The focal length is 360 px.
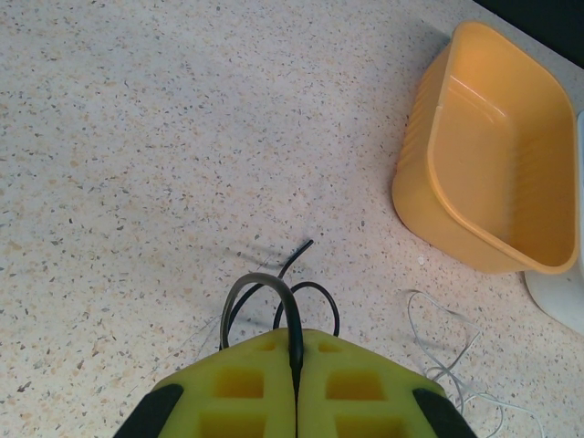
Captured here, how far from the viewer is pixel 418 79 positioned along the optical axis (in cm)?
39.5

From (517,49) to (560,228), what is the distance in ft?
0.634

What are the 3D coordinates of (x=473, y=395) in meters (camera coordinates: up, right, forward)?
(-0.142, 0.145, 0.282)

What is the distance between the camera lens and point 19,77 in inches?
9.24

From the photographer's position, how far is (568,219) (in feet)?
1.018

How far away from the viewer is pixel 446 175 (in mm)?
355

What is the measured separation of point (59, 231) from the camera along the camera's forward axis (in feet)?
0.702

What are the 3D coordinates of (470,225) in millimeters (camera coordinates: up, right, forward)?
(-5, 129, 256)

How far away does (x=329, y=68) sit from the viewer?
13.69 inches

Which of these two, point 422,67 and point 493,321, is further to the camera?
point 422,67

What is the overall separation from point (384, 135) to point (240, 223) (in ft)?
0.576

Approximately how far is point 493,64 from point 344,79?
0.176m

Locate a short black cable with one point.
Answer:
(289,303)

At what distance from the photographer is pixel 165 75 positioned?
27.7cm

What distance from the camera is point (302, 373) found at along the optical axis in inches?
2.73

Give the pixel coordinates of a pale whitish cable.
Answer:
(445, 339)

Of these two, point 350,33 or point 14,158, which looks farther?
point 350,33

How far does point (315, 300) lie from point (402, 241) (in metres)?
0.102
